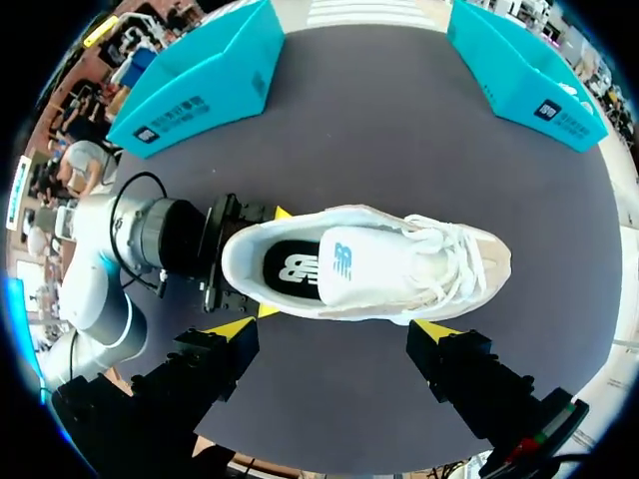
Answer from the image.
With the gripper camera view in mind, would the tongue near (366, 263) be narrower than 100 millimeters? Yes.
How do I get the tongue near (366, 263) to the location of the black insole near (290, 269)? Answer in camera directions: left/right, up/down, forward/back. (in mm) Left: 69 millimeters, down: 11 millimeters and forward: 58 millimeters.
What is the camera-frame offset (left/right, up/down, forward/back) of the white shoe near (344, 263) relative to the black insole near (290, 269)? (in mm) Right: 53 millimeters, up: 12 millimeters and back: 58 millimeters.
